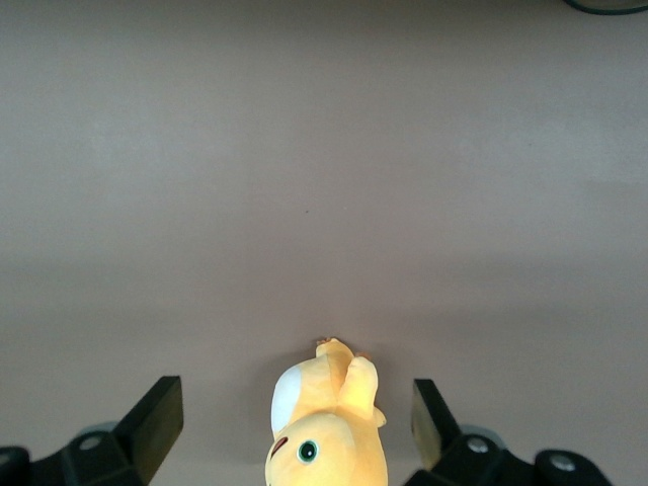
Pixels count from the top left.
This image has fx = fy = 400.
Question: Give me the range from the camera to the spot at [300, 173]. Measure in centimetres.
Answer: 53.0

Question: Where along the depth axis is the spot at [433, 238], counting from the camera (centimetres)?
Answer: 53.8

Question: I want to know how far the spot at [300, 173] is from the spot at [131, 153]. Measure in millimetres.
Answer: 225

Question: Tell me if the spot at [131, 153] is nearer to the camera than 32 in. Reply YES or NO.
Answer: YES

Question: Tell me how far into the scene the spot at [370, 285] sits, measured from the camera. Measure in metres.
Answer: 0.545

